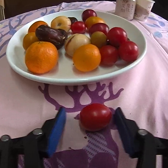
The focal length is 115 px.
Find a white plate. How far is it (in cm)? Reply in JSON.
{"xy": [65, 68], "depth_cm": 16.0}
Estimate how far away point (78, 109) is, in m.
0.130
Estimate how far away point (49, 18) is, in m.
0.247
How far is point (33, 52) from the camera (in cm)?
12.5
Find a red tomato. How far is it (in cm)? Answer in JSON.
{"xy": [95, 116], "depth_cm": 10.1}
